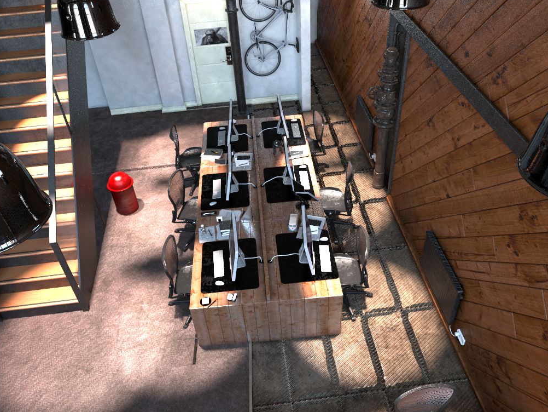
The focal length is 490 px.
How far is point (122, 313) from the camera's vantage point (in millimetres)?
6385

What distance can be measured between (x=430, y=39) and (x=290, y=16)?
4.63m

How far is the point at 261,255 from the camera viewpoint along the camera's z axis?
604 centimetres

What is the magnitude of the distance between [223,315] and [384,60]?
449 cm

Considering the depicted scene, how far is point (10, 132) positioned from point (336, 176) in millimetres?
5051

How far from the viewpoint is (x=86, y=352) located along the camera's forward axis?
595 centimetres

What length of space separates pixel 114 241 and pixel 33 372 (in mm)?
2247

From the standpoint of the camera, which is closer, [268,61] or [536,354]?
[536,354]

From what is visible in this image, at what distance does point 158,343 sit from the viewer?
19.7 feet

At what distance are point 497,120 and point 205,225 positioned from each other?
150 inches

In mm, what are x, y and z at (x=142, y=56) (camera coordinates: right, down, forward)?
(-2663, -3017, 9816)

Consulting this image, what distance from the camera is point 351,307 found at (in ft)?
20.6

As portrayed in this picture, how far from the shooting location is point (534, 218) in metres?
3.91

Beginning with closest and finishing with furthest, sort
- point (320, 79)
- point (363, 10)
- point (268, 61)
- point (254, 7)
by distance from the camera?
point (363, 10)
point (254, 7)
point (268, 61)
point (320, 79)

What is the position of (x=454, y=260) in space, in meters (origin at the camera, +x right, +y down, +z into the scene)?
(2.08, 0.63, 5.59)

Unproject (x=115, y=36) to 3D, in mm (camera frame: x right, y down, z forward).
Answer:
(-3115, -3319, 9506)

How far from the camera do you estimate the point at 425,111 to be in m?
5.94

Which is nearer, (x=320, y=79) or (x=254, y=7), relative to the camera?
(x=254, y=7)

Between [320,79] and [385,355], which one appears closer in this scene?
[385,355]

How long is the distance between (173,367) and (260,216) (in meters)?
2.16

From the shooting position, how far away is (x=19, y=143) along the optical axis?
22.2 feet

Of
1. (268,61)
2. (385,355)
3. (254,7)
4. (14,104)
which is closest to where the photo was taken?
(385,355)

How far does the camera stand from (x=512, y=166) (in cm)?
414
